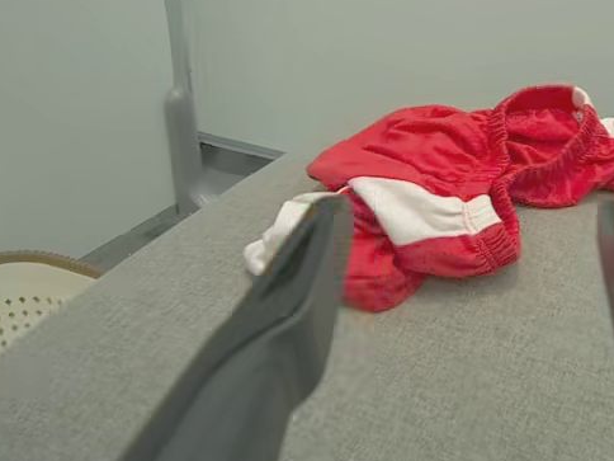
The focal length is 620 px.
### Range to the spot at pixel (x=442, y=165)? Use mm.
Somewhere near 372mm.

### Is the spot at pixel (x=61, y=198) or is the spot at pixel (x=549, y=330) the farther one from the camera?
That would be the spot at pixel (x=61, y=198).

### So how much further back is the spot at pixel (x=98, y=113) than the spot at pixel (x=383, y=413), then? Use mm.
Depth difference is 520mm.

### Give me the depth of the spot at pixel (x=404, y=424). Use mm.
256mm, roughly.

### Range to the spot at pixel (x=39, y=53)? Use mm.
Close to 696mm.

